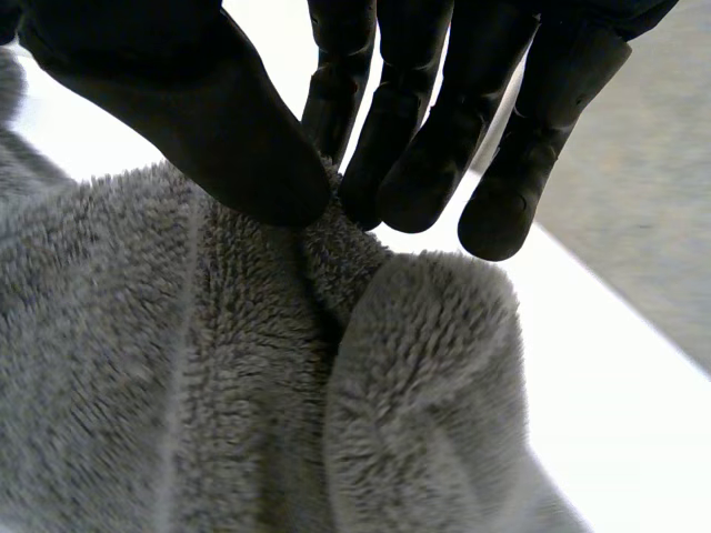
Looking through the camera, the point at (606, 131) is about 27.4 in away.
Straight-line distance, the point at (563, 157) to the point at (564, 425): 21.4 in.
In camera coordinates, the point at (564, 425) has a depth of 14.3 in.
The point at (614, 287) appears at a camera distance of 26.3 in.
